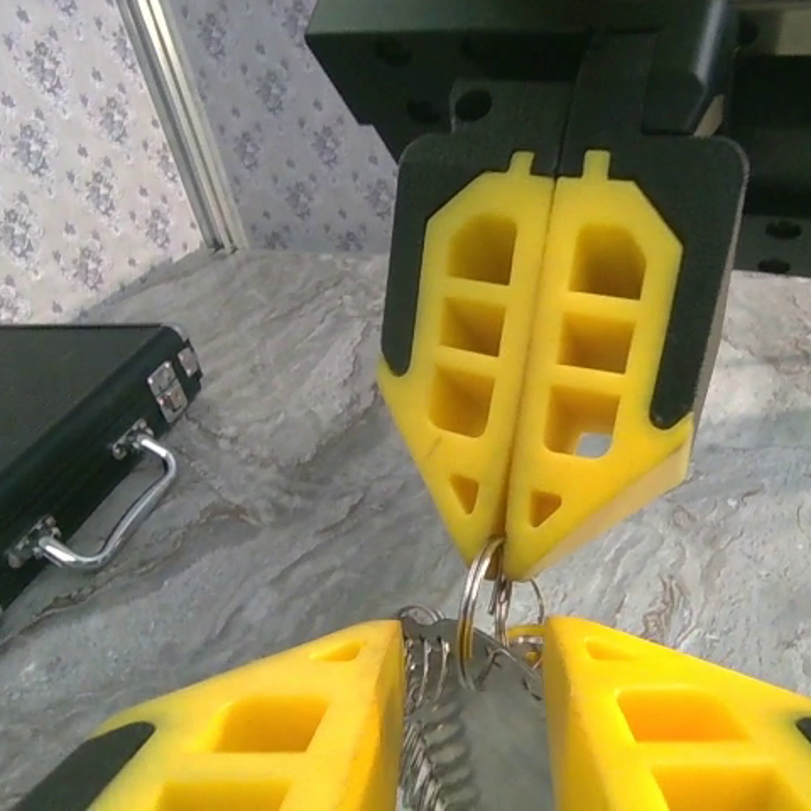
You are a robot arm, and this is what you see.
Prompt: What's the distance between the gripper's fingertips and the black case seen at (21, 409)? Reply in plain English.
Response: From the end effector fingertips to the black case it is 44.6 cm.

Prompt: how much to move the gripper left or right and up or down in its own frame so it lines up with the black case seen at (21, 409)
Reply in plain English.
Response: To center the black case seen at (21, 409) on the tool axis, the gripper moves 29.3 cm left and 11.6 cm down.

